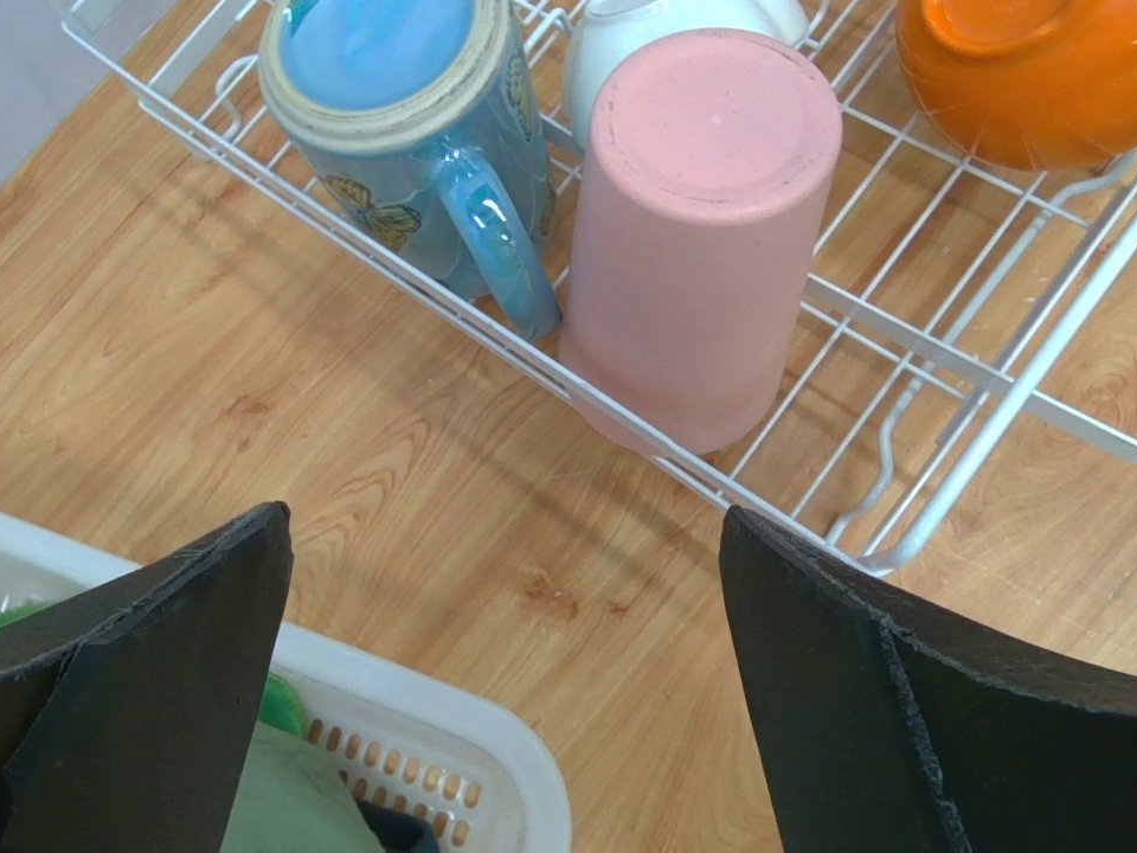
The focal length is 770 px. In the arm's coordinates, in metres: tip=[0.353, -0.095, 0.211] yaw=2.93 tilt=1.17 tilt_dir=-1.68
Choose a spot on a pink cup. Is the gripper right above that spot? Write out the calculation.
Pink cup: at (715, 114)
Spot straight below the gripper: (615, 605)
Offset right in the image ≈ 0.047 m
Offset up in the image ≈ 0.104 m
Image right, in the arm's axes = (cos(yaw), sin(yaw)) = (cos(2.93), sin(2.93)) = (-0.978, 0.210)
Image up, in the arm's axes = (-sin(yaw), cos(yaw)) = (-0.210, -0.978)
Move = offset right × image right + offset up × image up = 0.047 × (-0.978, 0.210) + 0.104 × (-0.210, -0.978) = (-0.068, -0.092) m
Goal = tip + move = (0.353, -0.095) + (-0.068, -0.092) = (0.285, -0.187) m
Length of the move = √((-0.068)² + (-0.092)²) = 0.114 m
Lined up (within 0.02 m)? 0.114 ≥ 0.02, so no
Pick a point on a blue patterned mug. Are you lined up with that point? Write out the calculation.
Blue patterned mug: at (394, 75)
Spot straight below the gripper: (615, 605)
Offset right in the image ≈ -0.044 m
Offset up in the image ≈ 0.145 m
Image right, in the arm's axes = (cos(yaw), sin(yaw)) = (cos(2.93), sin(2.93)) = (-0.978, 0.210)
Image up, in the arm's axes = (-sin(yaw), cos(yaw)) = (-0.210, -0.978)
Move = offset right × image right + offset up × image up = -0.044 × (-0.978, 0.210) + 0.145 × (-0.210, -0.978) = (0.013, -0.151) m
Goal = tip + move = (0.353, -0.095) + (0.013, -0.151) = (0.366, -0.246) m
Length of the move = √(0.013² + (-0.151)²) = 0.152 m
Lined up (within 0.02 m)? 0.152 ≥ 0.02, so no
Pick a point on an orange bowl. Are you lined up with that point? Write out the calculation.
Orange bowl: at (1052, 81)
Spot straight below the gripper: (615, 605)
Offset right in the image ≈ 0.158 m
Offset up in the image ≈ 0.158 m
Image right, in the arm's axes = (cos(yaw), sin(yaw)) = (cos(2.93), sin(2.93)) = (-0.978, 0.210)
Image up, in the arm's axes = (-sin(yaw), cos(yaw)) = (-0.210, -0.978)
Move = offset right × image right + offset up × image up = 0.158 × (-0.978, 0.210) + 0.158 × (-0.210, -0.978) = (-0.188, -0.121) m
Goal = tip + move = (0.353, -0.095) + (-0.188, -0.121) = (0.165, -0.216) m
Length of the move = √((-0.188)² + (-0.121)²) = 0.224 m
Lined up (within 0.02 m)? 0.224 ≥ 0.02, so no
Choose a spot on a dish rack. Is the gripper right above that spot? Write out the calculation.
Dish rack: at (1015, 282)
Spot straight below the gripper: (615, 605)
Offset right in the image ≈ 0.179 m
Offset up in the image ≈ 0.137 m
Image right, in the arm's axes = (cos(yaw), sin(yaw)) = (cos(2.93), sin(2.93)) = (-0.978, 0.210)
Image up, in the arm's axes = (-sin(yaw), cos(yaw)) = (-0.210, -0.978)
Move = offset right × image right + offset up × image up = 0.179 × (-0.978, 0.210) + 0.137 × (-0.210, -0.978) = (-0.204, -0.096) m
Goal = tip + move = (0.353, -0.095) + (-0.204, -0.096) = (0.149, -0.191) m
Length of the move = √((-0.204)² + (-0.096)²) = 0.225 m
Lined up (within 0.02 m)? 0.225 ≥ 0.02, so no
